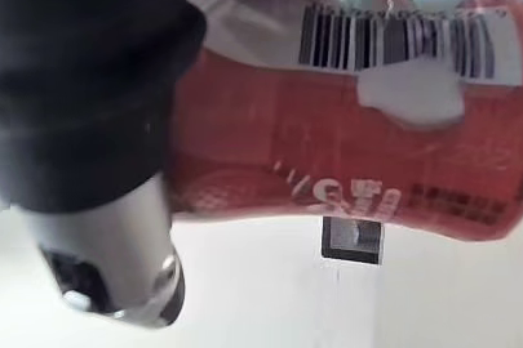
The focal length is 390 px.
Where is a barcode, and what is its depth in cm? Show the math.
Position in the image: (342, 39)
Endpoints: (300, 38), (494, 46)
Span in pixels = √((494 - 300)² + (46 - 38)²) = 194 px
Real span ≈ 4.0 cm
Depth = focal length × real span / span in pixels = 390 × 4.0 / 194 = 8.0 cm
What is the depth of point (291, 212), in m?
0.089
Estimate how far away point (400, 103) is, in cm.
8.2
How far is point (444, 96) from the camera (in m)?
0.082
